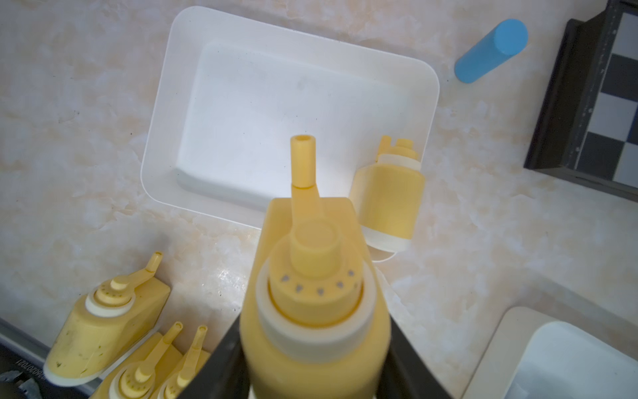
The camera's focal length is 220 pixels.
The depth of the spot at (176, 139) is 10.5 inches.
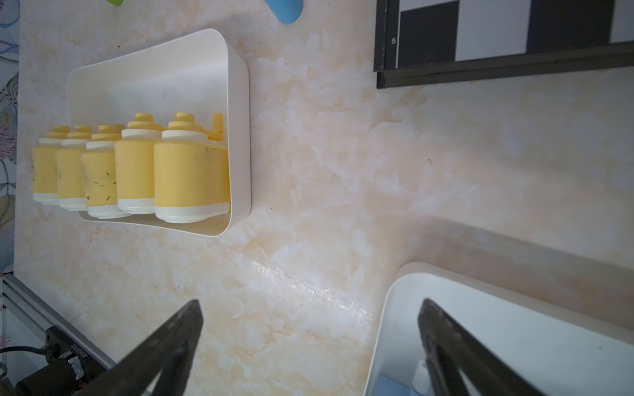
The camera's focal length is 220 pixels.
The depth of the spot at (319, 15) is 8.4 inches.
